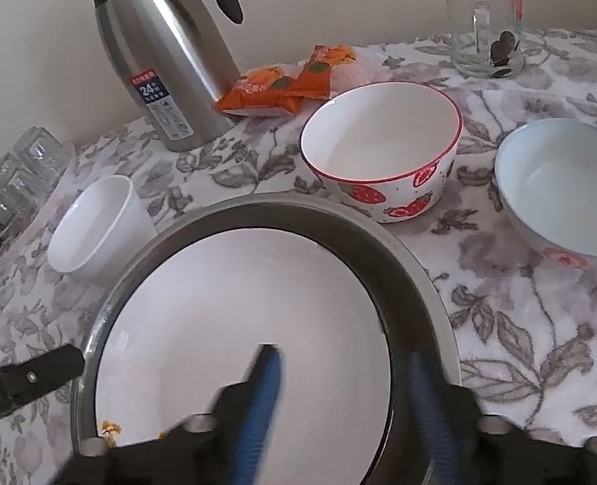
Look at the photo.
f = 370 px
Prompt: Find the real distance, not the image one, between pixel (237, 120) and pixel (579, 87).
Response: The distance of pixel (237, 120) from pixel (579, 87) is about 15.2 inches.

Prompt: So how far away from us is pixel (237, 120) in this picture?
Response: By my estimate, pixel (237, 120) is 16.5 inches from the camera.

Prompt: What's the depth of pixel (579, 87) in this frame?
Response: By my estimate, pixel (579, 87) is 10.8 inches from the camera.

